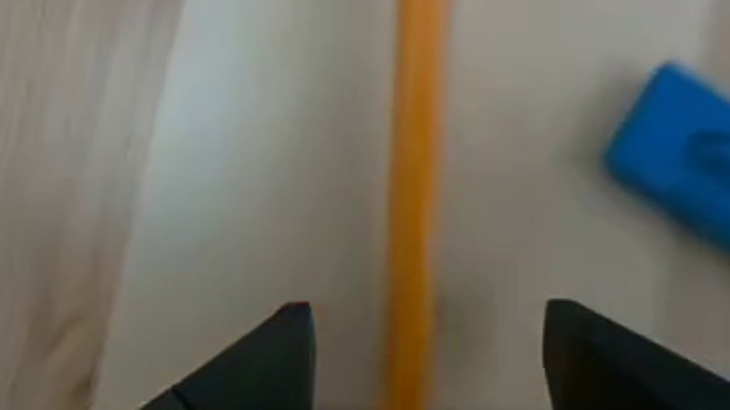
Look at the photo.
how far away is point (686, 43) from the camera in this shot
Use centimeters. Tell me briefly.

Along the camera's viewing axis, point (686, 43) is 11.9 centimetres out.

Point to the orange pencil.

(419, 146)

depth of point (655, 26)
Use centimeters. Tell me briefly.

The distance from the camera to point (655, 26) is 11.9 centimetres.

